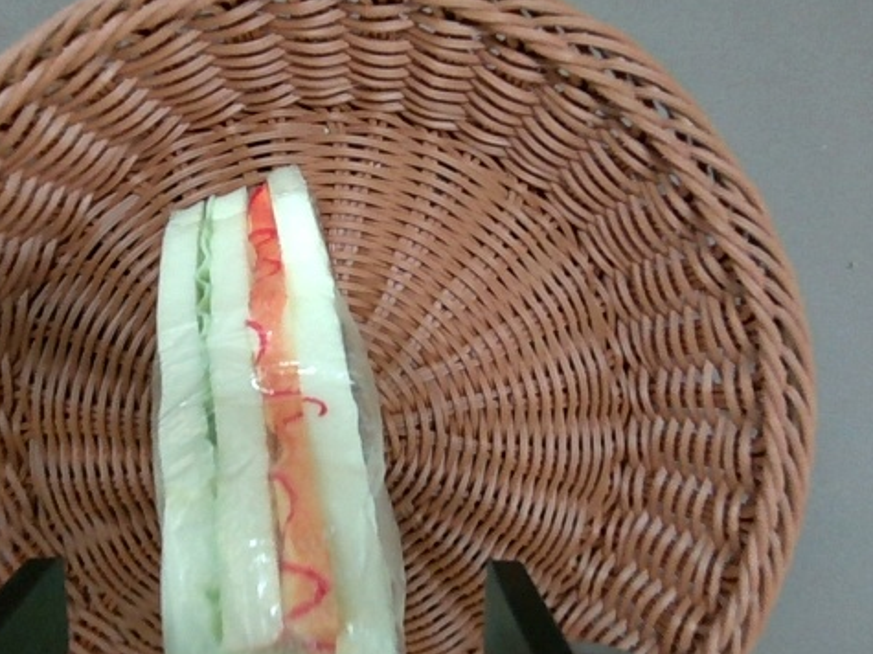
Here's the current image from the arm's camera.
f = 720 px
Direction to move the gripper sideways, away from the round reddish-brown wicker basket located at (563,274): left.
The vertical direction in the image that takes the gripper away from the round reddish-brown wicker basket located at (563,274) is down.
